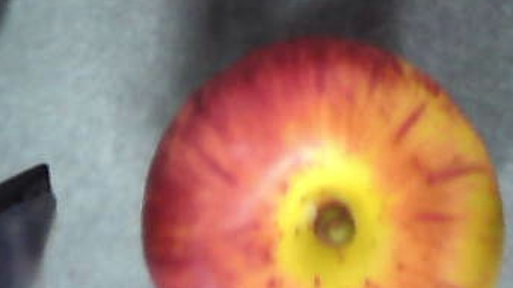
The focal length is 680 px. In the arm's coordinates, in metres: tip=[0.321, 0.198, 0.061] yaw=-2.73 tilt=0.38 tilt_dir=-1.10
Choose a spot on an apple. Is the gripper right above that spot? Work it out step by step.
Apple: at (323, 214)
Spot straight below the gripper: (296, 184)
Gap right in the picture ≈ 0.005 m
Gap up in the picture ≈ -0.002 m
Picture right, in the arm's axes = (cos(yaw), sin(yaw)) = (cos(-2.73), sin(-2.73)) = (-0.916, -0.400)
Picture up, in the arm's axes = (-sin(yaw), cos(yaw)) = (0.400, -0.916)
Move = gap right × picture right + gap up × picture up = 0.005 × (-0.916, -0.400) + (-0.002) × (0.400, -0.916) = (-0.005, 0.000) m
New position = tip + move = (0.321, 0.198) + (-0.005, 0.000) = (0.316, 0.198) m
Length of the move = √((-0.005)² + 0.000²) = 0.005 m
Lined up (within 0.02 m)? 0.005 < 0.02, so yes
